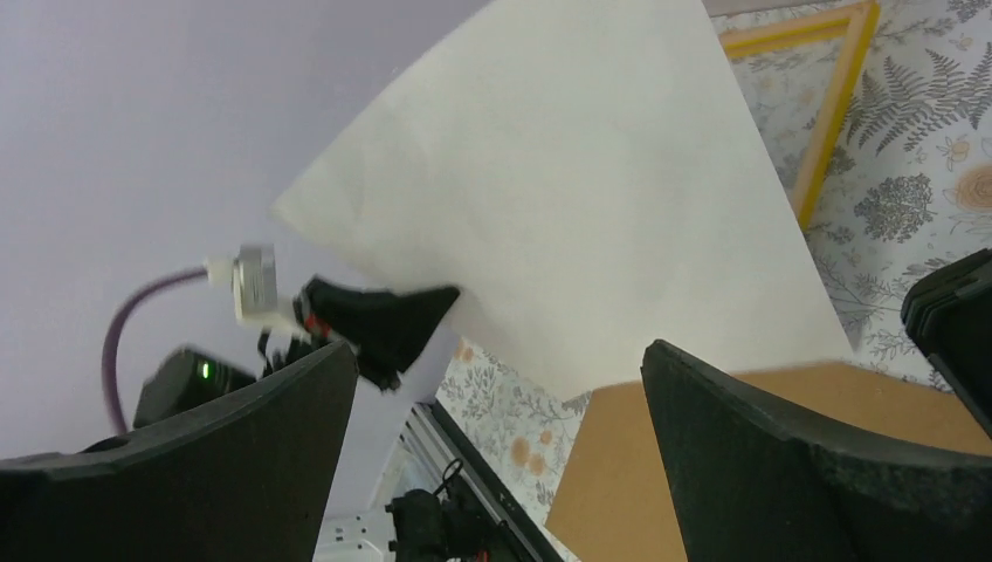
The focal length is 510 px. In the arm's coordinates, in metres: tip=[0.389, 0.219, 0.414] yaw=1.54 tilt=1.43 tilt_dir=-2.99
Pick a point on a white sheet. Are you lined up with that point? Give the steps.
White sheet: at (549, 175)
Spot straight below the gripper: (923, 464)
Gap right in the picture ≈ -0.080 m
Gap up in the picture ≈ 0.172 m
Picture right, in the arm's axes = (cos(yaw), sin(yaw)) = (cos(1.54), sin(1.54)) = (0.031, 1.000)
Picture up, in the arm's axes = (-sin(yaw), cos(yaw)) = (-1.000, 0.031)
Move = gap right · picture right + gap up · picture up = -0.080 · (0.031, 1.000) + 0.172 · (-1.000, 0.031) = (-0.174, -0.075) m
Goal = tip + move = (0.389, 0.219) + (-0.174, -0.075) = (0.215, 0.144) m
Distance to move = √((-0.174)² + (-0.075)²) = 0.189 m
Lined up (within 0.02 m)? 0.189 ≥ 0.02, so no
